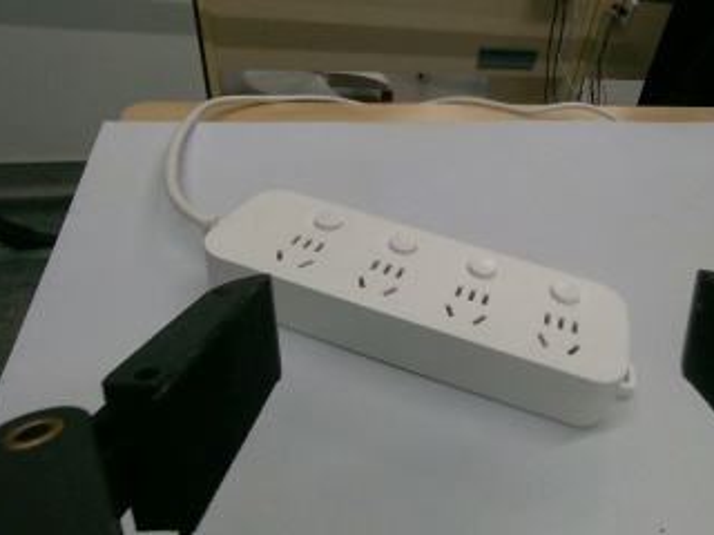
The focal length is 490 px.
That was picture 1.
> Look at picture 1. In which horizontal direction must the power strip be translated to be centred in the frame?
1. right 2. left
2
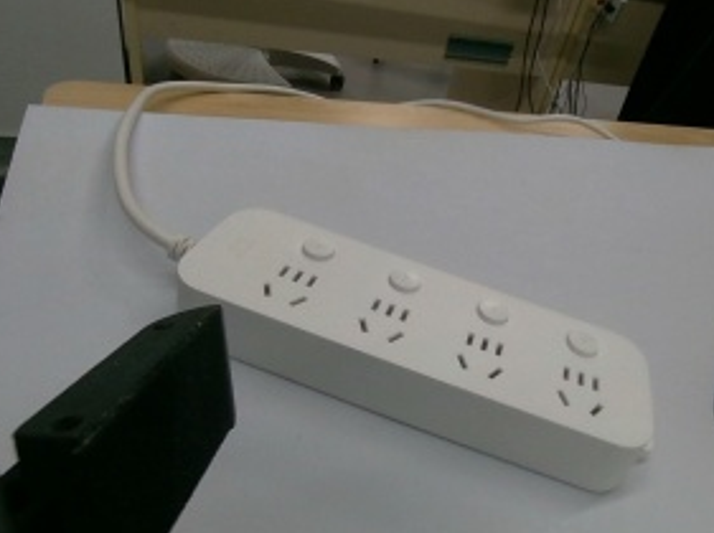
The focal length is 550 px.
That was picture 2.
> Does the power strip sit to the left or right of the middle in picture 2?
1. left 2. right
2
